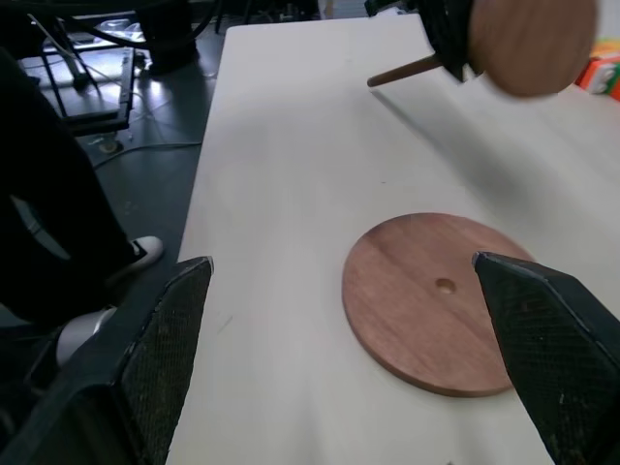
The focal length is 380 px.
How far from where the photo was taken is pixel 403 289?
25.7cm

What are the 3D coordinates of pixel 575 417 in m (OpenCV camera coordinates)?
(0.046, 0.032, 0.065)

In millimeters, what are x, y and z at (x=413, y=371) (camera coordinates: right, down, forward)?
(63, 81, 221)

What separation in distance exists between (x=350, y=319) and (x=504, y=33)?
212mm

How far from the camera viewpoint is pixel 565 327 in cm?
6.8

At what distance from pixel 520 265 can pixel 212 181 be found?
12.22 inches

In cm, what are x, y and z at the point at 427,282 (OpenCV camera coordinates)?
(8.3, 3.4, 26.0)

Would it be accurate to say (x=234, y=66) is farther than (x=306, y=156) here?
Yes

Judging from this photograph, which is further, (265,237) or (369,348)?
(265,237)

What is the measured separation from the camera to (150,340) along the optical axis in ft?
0.22

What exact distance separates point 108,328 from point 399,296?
0.21m

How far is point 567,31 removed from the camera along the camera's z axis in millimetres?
235

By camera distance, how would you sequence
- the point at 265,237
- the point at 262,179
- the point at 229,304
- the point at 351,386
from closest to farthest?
the point at 351,386, the point at 229,304, the point at 265,237, the point at 262,179

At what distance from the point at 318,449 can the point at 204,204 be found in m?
0.22

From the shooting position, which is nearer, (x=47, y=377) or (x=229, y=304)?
(x=229, y=304)

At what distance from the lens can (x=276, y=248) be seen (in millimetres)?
299

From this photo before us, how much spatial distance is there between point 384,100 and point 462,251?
24.4 centimetres

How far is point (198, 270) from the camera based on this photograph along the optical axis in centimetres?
9.1

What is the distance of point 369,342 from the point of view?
0.23m

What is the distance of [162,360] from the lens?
0.07 m

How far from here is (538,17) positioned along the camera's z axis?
23.5 cm

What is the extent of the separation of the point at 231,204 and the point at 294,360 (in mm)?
155

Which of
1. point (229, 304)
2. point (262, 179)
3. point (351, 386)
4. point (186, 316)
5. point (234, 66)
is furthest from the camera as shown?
point (234, 66)
